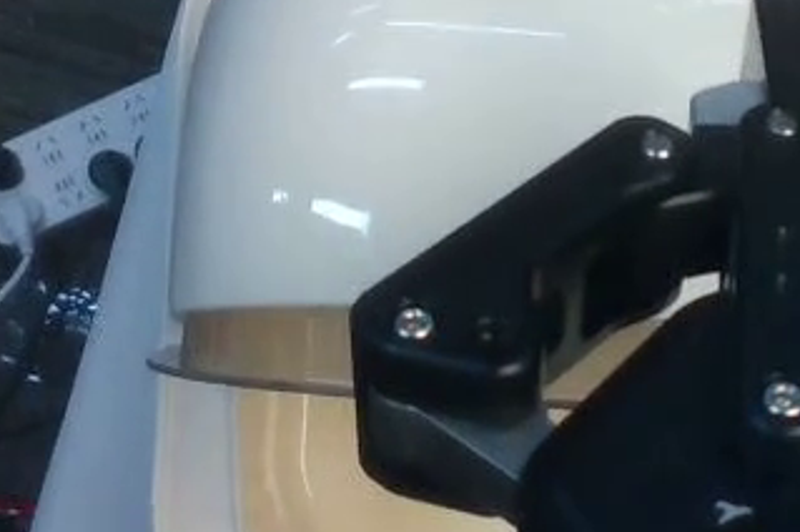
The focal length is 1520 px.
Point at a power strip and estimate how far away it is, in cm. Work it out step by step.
Pixel: (56, 151)
Edges: (57, 121), (96, 208)
Size in the image = √((96 - 57)² + (208 - 121)²) = 95 px
True size ≈ 8.5 cm
Depth = focal length · true size / size in the image = 1520 · 8.5 / 95 = 136.0 cm
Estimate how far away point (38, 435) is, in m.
1.384
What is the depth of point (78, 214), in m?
1.356
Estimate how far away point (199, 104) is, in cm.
34.9
